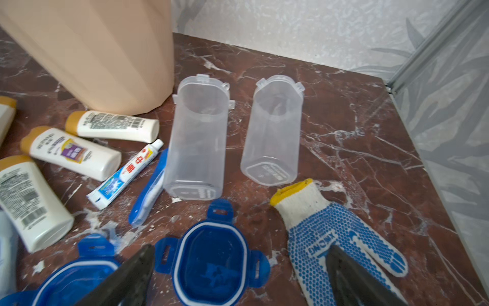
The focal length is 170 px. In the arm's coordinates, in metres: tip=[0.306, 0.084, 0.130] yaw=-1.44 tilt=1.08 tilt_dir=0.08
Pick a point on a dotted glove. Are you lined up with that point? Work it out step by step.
Dotted glove: pixel (330, 230)
Going straight down, the gripper lands at: (229, 268)
Offset right in the picture ≈ 0.133 m
Offset up in the picture ≈ 0.042 m
Picture right, in the arm's axes = (cos(yaw), sin(yaw)) = (cos(-1.44), sin(-1.44)) = (0.130, -0.991)
Picture up, in the arm's axes = (-sin(yaw), cos(yaw)) = (0.991, 0.130)
Move = offset right × picture right + offset up × picture up = 0.133 × (0.130, -0.991) + 0.042 × (0.991, 0.130) = (0.059, -0.126) m
New position = tip + move = (0.306, 0.084) + (0.059, -0.126) = (0.365, -0.042) m
Distance to move = √(0.059² + (-0.126)²) = 0.139 m
Lined up (within 0.02 m)? 0.139 ≥ 0.02, so no
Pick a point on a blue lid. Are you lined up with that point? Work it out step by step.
Blue lid: pixel (212, 265)
Going straight down, the gripper lands at: (229, 268)
Offset right in the picture ≈ -0.020 m
Offset up in the picture ≈ 0.004 m
Picture right, in the arm's axes = (cos(yaw), sin(yaw)) = (cos(-1.44), sin(-1.44)) = (0.130, -0.991)
Picture up, in the arm's axes = (-sin(yaw), cos(yaw)) = (0.991, 0.130)
Move = offset right × picture right + offset up × picture up = -0.020 × (0.130, -0.991) + 0.004 × (0.991, 0.130) = (0.001, 0.020) m
New position = tip + move = (0.306, 0.084) + (0.001, 0.020) = (0.307, 0.104) m
Distance to move = √(0.001² + 0.020²) = 0.02002 m
Lined up (within 0.02 m)? 0.02002 ≥ 0.02, so no
